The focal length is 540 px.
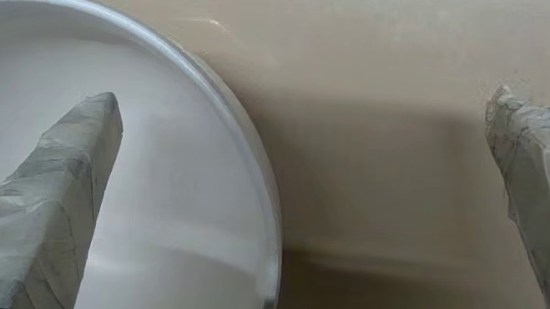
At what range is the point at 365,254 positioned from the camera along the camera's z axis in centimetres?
18.1

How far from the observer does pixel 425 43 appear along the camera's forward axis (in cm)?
16.3

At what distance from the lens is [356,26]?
0.166 metres

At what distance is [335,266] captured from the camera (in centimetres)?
18.3

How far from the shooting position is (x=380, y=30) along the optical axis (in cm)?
16.5
